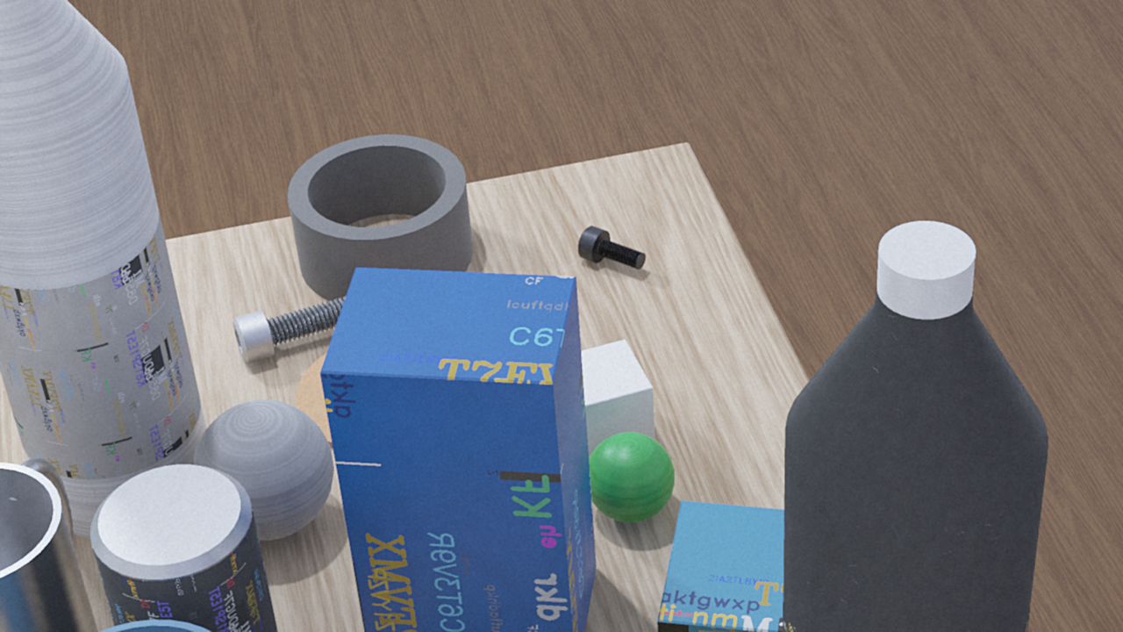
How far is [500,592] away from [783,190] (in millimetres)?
1501

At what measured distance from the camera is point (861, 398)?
2.270ft

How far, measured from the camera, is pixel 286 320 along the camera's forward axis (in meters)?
1.133

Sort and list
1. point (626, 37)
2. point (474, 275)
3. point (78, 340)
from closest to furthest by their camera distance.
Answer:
point (474, 275), point (78, 340), point (626, 37)

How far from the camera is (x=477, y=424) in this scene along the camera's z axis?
0.863 m

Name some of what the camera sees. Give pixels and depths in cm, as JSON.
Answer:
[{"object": "mug", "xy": [52, 566], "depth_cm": 88.6}]

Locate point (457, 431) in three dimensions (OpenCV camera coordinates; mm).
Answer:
(-42, 47, 868)

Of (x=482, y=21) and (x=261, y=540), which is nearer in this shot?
(x=261, y=540)

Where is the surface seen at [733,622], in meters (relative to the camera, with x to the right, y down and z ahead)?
(0.075, 0.134, 0.935)

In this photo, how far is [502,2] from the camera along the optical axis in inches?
107.26

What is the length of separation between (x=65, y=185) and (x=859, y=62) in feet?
5.802

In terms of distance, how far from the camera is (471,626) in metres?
0.942

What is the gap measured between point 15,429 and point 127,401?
0.142 metres

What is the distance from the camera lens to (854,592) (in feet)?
2.363

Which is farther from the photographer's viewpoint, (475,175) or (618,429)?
(475,175)

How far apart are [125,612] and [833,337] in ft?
4.549

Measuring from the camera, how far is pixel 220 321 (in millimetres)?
1165

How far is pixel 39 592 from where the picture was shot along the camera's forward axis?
2.898 ft
